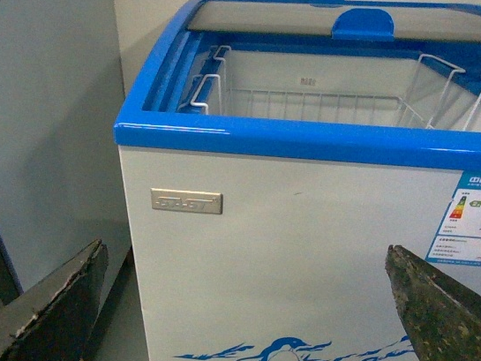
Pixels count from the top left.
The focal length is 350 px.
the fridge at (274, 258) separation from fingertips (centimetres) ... 29.0
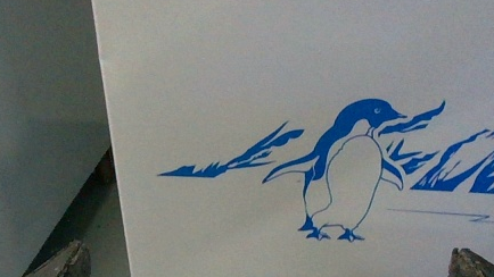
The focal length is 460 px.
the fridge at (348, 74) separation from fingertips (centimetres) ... 21.6
